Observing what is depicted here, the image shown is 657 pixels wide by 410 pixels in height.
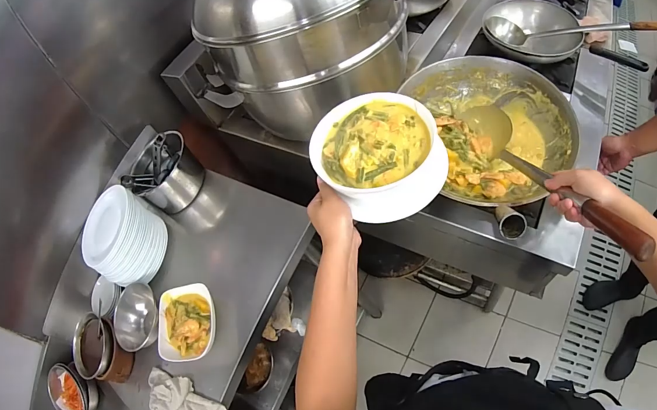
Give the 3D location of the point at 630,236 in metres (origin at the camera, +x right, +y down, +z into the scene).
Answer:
(0.292, 0.029, 0.259)

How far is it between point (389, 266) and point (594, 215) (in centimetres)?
97.2

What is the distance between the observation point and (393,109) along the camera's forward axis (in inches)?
19.86

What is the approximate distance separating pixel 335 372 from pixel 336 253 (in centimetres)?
14.8

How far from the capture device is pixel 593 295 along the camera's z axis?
1140 millimetres

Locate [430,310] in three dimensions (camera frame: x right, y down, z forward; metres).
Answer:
(0.396, 0.427, 1.353)

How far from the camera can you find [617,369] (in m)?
0.944

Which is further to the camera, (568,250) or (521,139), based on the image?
(521,139)

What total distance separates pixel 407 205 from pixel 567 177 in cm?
21.8

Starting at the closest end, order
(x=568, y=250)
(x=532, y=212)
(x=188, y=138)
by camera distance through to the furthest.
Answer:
(x=568, y=250), (x=532, y=212), (x=188, y=138)

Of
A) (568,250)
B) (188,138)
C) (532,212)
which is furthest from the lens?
(188,138)

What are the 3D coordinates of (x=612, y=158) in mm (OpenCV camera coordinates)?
(694, -131, 683)

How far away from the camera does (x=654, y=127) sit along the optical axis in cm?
53.5

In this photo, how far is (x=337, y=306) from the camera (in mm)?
428

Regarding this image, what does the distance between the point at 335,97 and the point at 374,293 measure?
94.9cm

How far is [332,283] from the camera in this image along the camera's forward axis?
0.437 m

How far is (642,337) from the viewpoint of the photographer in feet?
3.073

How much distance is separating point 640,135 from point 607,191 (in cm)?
48.8

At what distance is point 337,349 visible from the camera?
402 millimetres

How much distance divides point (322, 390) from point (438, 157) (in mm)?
349

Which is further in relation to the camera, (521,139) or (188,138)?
(188,138)

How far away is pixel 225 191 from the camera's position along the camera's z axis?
82.6 centimetres
